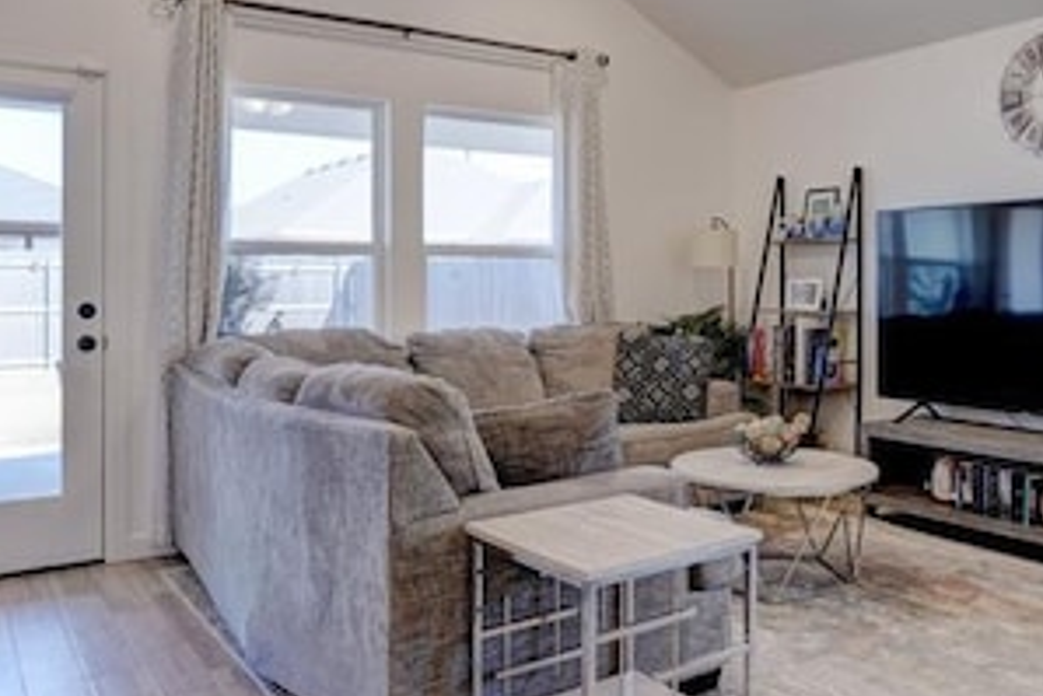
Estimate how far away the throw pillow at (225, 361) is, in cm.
386.1
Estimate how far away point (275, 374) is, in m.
3.178
